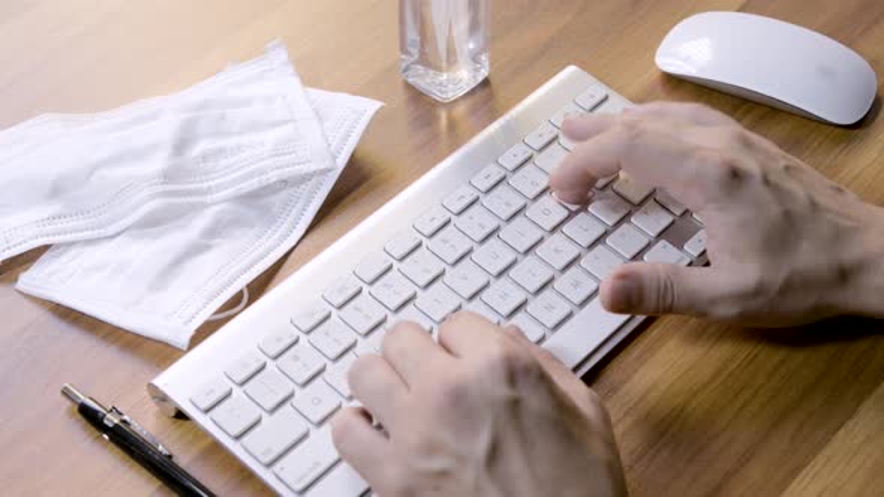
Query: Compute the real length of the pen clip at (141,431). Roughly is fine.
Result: 0.04 metres
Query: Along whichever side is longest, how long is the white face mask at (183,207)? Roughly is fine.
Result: 0.20 metres
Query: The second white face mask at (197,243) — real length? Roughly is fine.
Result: 0.18 metres
